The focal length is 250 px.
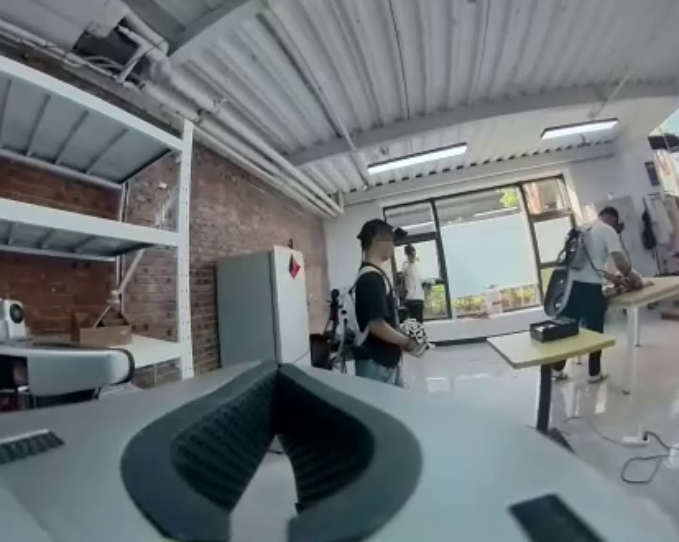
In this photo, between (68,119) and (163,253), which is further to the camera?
(163,253)

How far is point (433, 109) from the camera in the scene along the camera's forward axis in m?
2.31

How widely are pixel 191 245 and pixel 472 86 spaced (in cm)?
291.5

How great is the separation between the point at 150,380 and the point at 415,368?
2997 millimetres

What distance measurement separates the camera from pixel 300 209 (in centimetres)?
363.9

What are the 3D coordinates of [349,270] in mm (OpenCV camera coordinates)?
(183, -12, 4584)

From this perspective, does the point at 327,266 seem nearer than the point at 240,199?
No

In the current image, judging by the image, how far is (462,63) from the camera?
1677 mm

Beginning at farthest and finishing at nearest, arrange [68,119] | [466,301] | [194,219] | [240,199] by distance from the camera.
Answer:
[466,301] → [240,199] → [194,219] → [68,119]

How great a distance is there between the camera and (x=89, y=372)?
0.11 metres

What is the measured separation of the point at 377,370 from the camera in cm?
127.8

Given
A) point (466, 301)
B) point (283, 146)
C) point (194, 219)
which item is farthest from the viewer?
point (466, 301)

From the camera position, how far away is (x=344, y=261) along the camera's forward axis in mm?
4604

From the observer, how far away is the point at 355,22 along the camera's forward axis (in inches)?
47.43

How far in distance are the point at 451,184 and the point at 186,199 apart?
4.46 meters

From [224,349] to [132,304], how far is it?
76.5cm

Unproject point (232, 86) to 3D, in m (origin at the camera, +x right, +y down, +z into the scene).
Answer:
(-0.807, -1.507, 1.546)

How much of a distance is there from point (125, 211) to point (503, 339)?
242.1cm

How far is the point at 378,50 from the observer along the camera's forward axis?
1.49m

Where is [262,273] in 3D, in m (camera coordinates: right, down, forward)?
(-0.519, 0.023, 1.617)

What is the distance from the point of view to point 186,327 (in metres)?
0.79

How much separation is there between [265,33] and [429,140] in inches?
97.12

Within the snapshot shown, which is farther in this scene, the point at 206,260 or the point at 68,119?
the point at 206,260
